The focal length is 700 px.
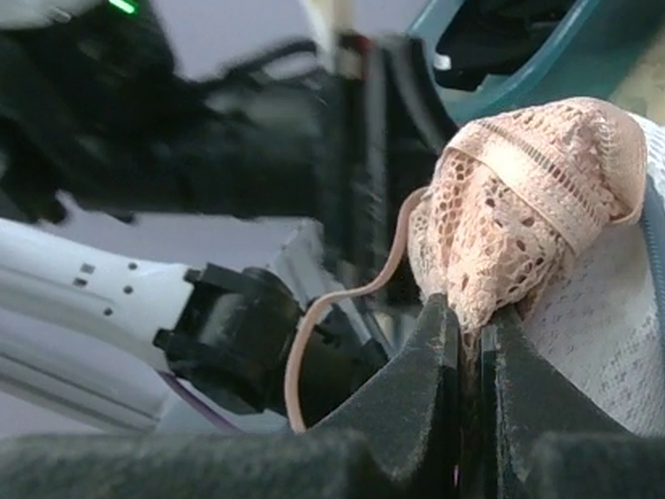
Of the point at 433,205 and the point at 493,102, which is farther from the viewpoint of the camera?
the point at 493,102

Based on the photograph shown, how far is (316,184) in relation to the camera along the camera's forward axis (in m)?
0.271

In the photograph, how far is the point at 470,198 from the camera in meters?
0.133

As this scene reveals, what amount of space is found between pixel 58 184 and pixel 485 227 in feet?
0.779

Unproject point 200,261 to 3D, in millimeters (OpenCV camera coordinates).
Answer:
(-140, 13, 815)

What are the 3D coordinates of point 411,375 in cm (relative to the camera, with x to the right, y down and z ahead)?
(1.1, 1.7, 9.7)

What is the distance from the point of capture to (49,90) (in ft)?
0.814

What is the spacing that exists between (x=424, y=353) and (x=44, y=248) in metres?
0.442

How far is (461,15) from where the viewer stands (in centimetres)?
62.0

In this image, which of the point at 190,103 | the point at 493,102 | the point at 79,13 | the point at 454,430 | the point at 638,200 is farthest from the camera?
the point at 493,102

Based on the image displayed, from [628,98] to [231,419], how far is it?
45.9 centimetres

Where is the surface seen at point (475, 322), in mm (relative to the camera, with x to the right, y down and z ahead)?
(25, 13, 121)

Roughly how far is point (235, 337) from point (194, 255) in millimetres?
352

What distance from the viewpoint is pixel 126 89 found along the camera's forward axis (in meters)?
0.254

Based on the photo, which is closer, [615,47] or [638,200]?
[638,200]

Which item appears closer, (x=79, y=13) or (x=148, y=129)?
(x=79, y=13)

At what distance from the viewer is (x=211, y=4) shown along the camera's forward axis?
699 millimetres

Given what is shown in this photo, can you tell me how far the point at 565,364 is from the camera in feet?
0.433

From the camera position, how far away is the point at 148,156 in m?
0.281

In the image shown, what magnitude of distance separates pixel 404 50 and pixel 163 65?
0.086 m

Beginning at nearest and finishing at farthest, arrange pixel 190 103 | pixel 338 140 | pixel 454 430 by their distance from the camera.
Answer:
1. pixel 454 430
2. pixel 338 140
3. pixel 190 103

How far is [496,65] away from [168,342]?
0.322 metres

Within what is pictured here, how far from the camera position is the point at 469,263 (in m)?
0.127
